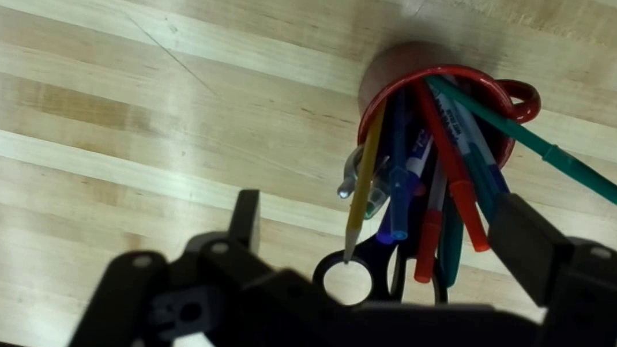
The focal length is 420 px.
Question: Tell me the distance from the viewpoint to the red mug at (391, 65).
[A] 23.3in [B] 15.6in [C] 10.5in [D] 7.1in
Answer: [C] 10.5in

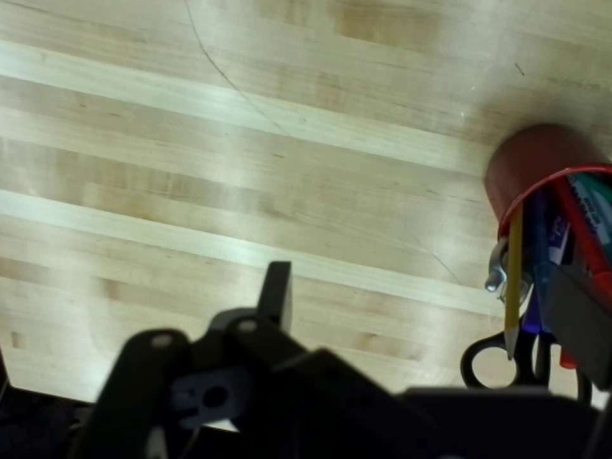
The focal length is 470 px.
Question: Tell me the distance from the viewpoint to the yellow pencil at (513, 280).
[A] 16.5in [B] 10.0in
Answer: [B] 10.0in

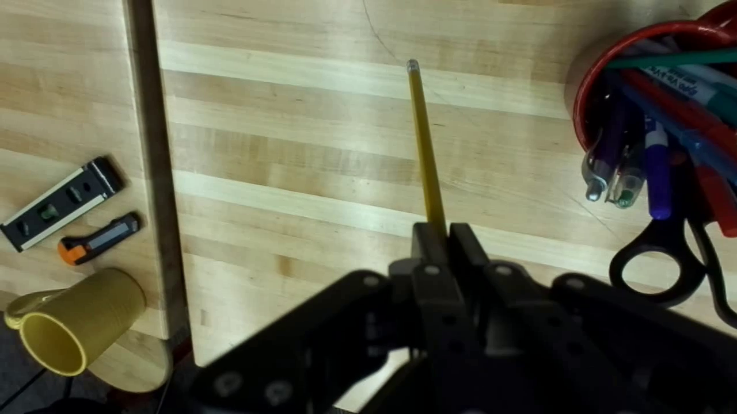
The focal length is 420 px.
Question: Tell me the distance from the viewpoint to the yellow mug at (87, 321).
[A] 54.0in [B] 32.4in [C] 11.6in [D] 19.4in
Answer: [D] 19.4in

